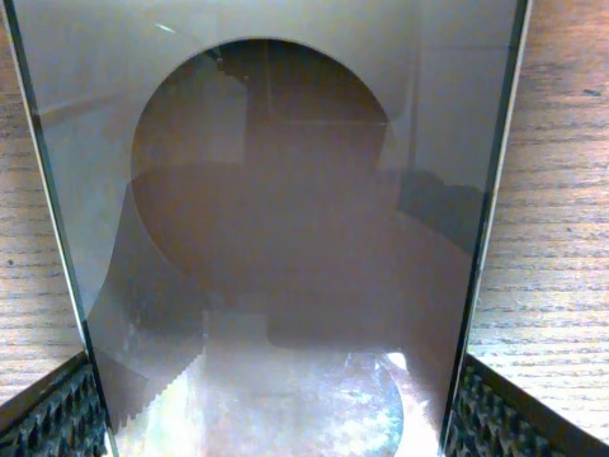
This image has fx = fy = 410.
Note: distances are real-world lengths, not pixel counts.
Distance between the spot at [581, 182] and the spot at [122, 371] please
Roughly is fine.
Roughly 4 inches.
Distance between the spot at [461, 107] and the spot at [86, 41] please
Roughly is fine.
Roughly 2 inches.
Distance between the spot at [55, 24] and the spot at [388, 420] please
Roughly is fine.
Roughly 4 inches.
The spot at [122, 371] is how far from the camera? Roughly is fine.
Estimated at 3 inches.
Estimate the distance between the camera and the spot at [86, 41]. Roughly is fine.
2 inches from the camera.
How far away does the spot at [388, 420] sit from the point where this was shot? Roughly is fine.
Close to 4 inches.
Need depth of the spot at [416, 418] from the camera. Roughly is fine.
It's about 4 inches away.
